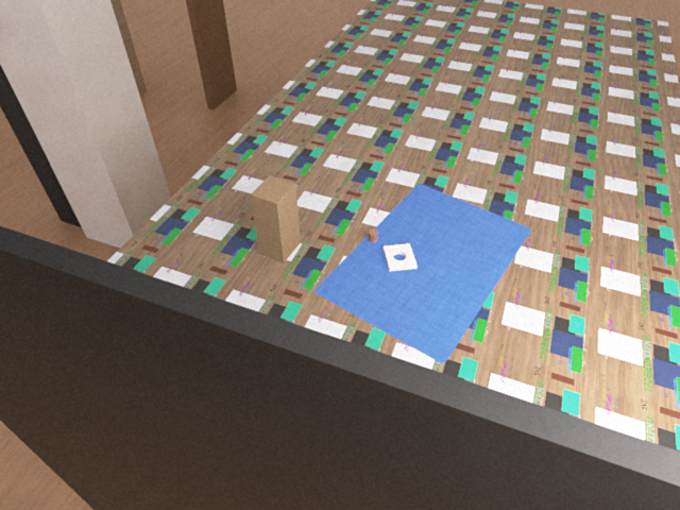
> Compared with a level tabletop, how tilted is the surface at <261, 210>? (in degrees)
90
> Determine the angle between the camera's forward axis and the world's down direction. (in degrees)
45
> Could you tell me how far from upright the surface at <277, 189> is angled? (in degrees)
90
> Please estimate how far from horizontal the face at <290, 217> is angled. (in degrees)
90
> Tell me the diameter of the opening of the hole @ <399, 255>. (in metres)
0.027
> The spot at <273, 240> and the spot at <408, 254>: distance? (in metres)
0.266
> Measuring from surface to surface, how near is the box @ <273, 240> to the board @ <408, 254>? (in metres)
0.169
